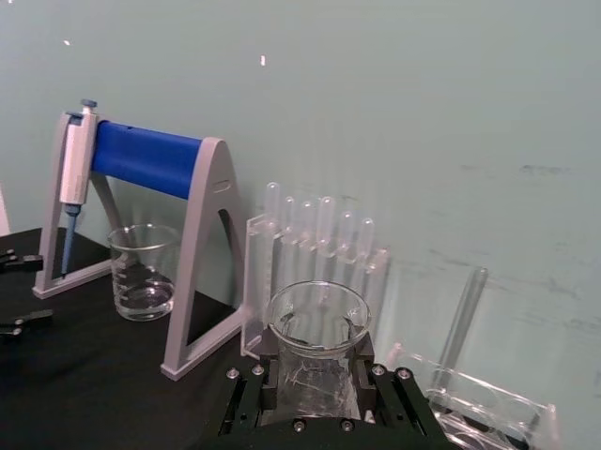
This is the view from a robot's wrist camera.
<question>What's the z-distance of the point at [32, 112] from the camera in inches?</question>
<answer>Approx. 29.6 in</answer>
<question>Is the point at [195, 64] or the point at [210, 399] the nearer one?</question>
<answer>The point at [210, 399]</answer>
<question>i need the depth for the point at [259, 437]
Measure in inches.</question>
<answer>Approx. 4.0 in</answer>
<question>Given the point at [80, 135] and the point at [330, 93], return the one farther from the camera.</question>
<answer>The point at [80, 135]</answer>
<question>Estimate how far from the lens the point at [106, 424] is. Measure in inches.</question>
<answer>Approx. 14.4 in</answer>
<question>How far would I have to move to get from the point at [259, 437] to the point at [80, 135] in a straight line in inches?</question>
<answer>Approx. 19.2 in</answer>
